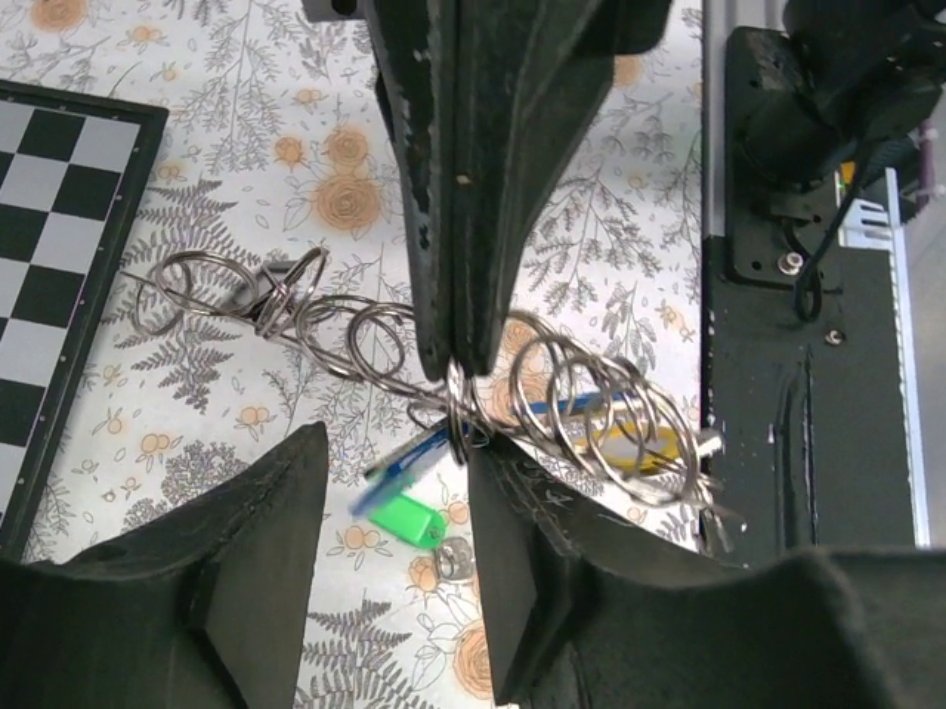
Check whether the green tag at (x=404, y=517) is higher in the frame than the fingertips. No.
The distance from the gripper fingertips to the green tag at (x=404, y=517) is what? About 22.2 cm from the green tag at (x=404, y=517).
